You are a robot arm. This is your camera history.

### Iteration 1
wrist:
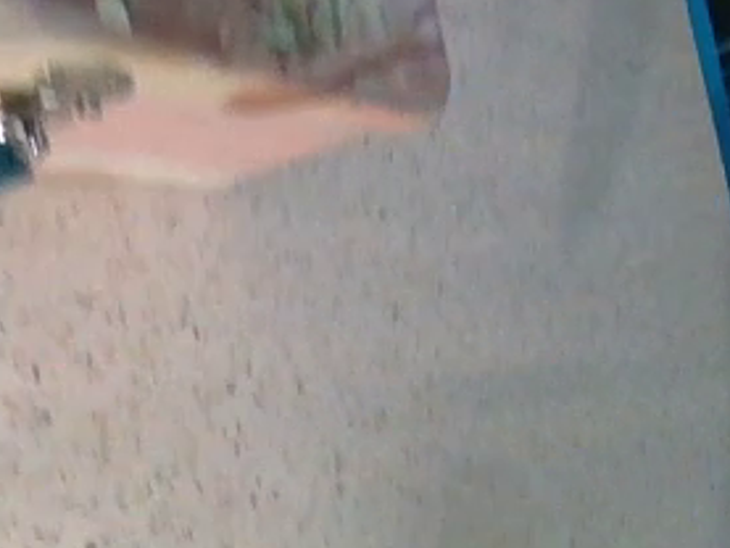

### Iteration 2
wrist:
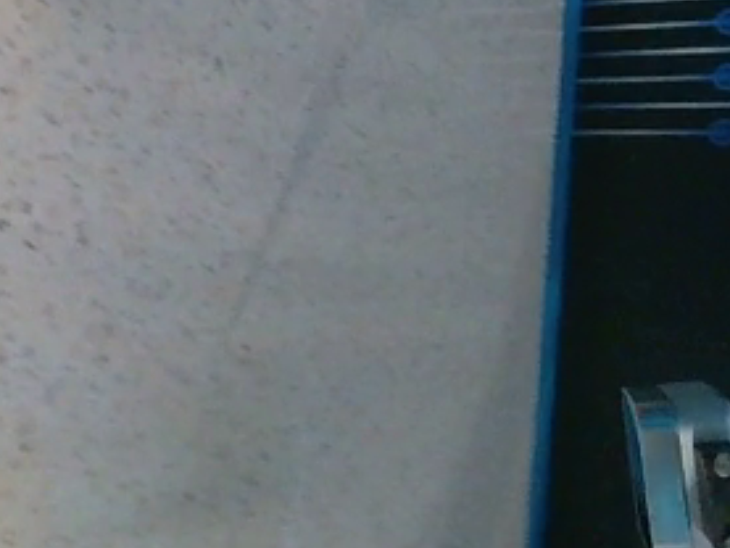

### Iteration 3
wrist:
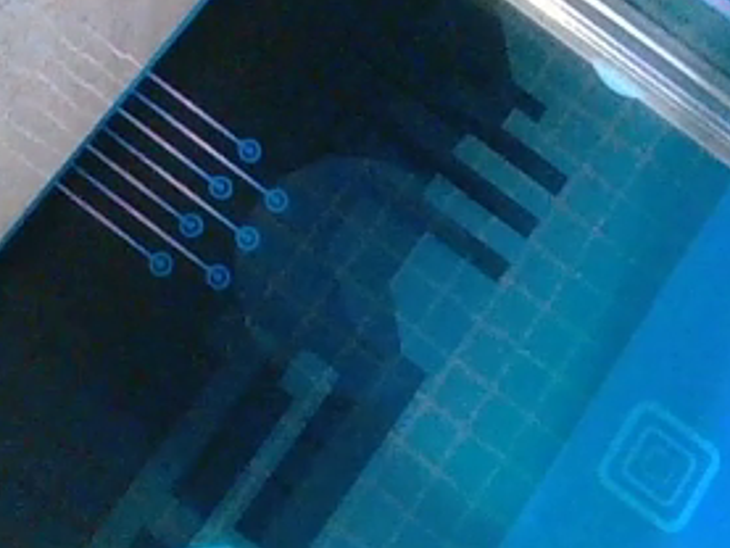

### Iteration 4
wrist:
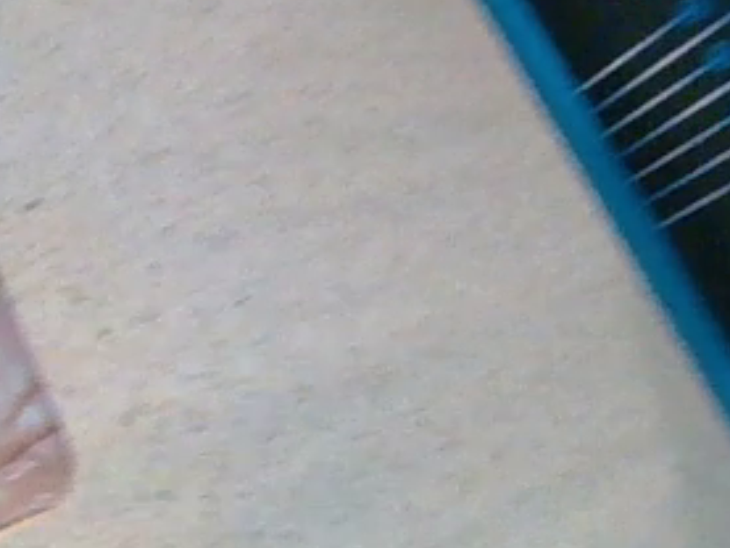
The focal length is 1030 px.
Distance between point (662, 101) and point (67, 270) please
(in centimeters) 46.7 cm
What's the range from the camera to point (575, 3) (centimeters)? 75.6 cm
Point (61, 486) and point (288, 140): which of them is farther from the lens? point (288, 140)
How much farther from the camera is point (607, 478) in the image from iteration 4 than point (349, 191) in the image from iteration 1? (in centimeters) 18.2 cm
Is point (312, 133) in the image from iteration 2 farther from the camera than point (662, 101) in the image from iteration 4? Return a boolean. false
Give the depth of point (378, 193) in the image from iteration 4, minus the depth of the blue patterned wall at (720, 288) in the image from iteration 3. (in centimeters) -29.7 cm
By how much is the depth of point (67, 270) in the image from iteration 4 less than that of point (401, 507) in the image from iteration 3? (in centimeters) 35.1 cm
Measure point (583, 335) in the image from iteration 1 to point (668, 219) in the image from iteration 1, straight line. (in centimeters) 14.7 cm
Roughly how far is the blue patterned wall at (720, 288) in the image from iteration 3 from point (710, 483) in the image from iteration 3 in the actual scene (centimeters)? 15.0 cm
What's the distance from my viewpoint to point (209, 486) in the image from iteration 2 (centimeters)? 35.0 cm
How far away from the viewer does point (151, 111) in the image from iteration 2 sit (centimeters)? 30.6 cm
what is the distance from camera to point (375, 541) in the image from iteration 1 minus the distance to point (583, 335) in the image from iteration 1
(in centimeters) -15.3 cm
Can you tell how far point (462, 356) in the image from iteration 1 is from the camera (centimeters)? 42.1 cm
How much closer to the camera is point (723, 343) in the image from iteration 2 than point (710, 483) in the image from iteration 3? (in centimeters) 10.8 cm
